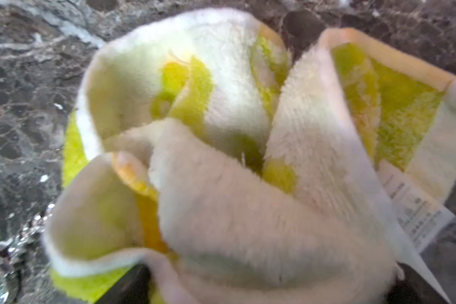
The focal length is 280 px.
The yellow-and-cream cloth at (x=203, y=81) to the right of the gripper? no
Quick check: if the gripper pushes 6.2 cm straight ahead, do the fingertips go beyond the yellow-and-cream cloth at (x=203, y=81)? yes
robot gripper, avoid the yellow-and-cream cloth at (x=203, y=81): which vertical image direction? down
